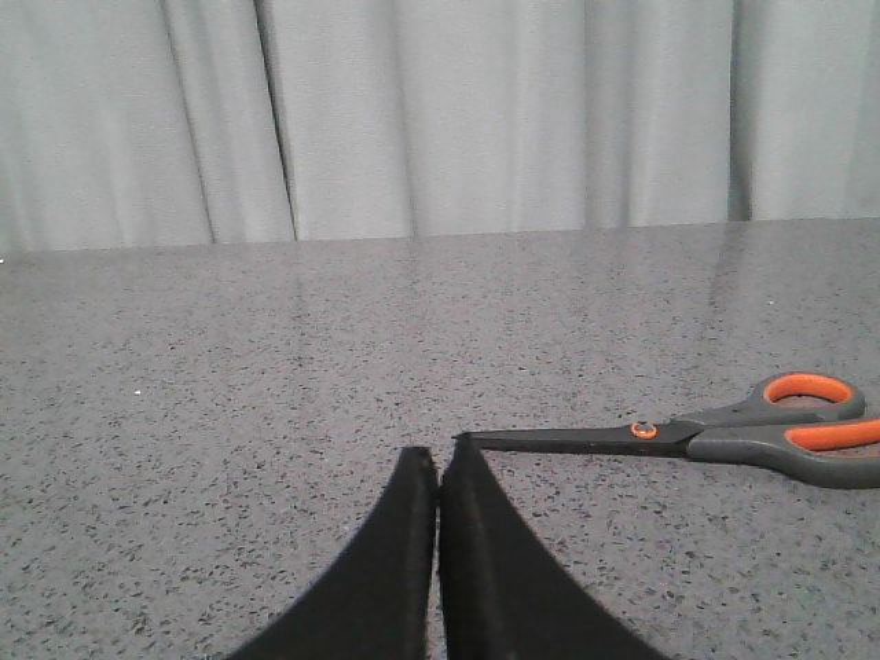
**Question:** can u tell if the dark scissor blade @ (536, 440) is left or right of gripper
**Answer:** right

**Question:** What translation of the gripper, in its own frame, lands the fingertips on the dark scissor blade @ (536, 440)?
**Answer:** Right 4.4 cm, down 8.6 cm, forward 15.5 cm.

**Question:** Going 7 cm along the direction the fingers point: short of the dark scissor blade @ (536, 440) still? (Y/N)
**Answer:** Y.

